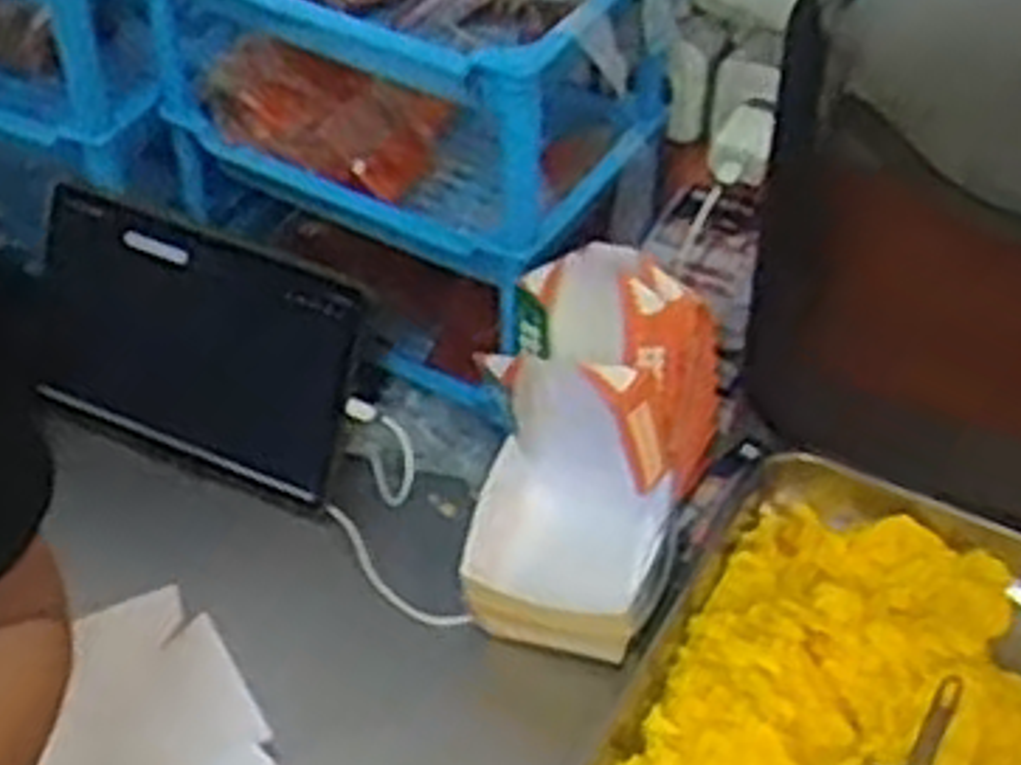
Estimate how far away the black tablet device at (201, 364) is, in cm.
109.1
